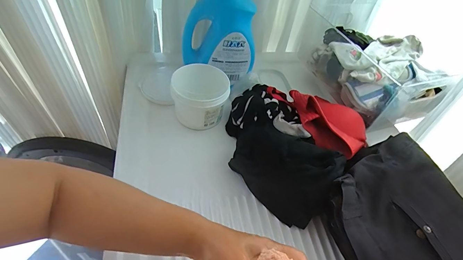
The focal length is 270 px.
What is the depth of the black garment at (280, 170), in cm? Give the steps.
Opposite edges: (230, 159), (327, 200)
Actual size ≈ 19.5 cm
Apparent size = √((327 − 230)² + (200 − 159)²) = 105 px
Depth = focal length × actual size / apparent size = 270 × 19.5 / 105 = 50.1 cm
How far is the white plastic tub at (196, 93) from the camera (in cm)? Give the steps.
Opposite edges: (200, 63), (200, 130)
Actual size ≈ 15.2 cm
Apparent size = 130 − 63 = 67 px
Depth = focal length × actual size / apparent size = 270 × 15.2 / 67 = 61.3 cm
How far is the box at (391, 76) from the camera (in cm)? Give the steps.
Opposite edges: (331, 27), (421, 116)
Actual size ≈ 32.7 cm
Apparent size = √((421 − 331)² + (116 − 27)²) = 127 px
Depth = focal length × actual size / apparent size = 270 × 32.7 / 127 = 69.5 cm
